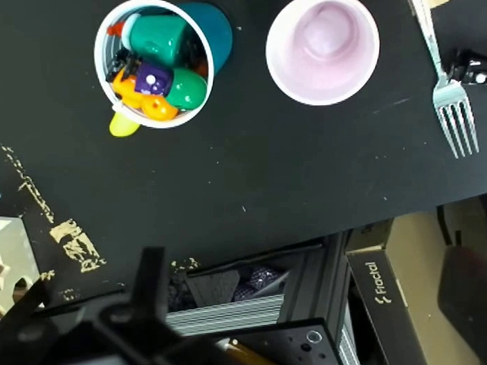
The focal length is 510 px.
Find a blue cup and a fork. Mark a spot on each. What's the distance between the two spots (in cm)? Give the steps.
Blue cup: pixel (203, 12), depth ≈ 43.2 cm
Fork: pixel (452, 108), depth ≈ 44.1 cm
Offset in the image plane ≈ 23.0 cm
Depth offset = 44.1 − 43.2 = 0.9 cm
Total distance = √(offset in the image plane² + depth offset²) = √(23.0² + 0.9²) = 23.0 cm
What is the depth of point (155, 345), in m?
0.102
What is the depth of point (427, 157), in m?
0.471
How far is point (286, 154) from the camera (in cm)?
51.3
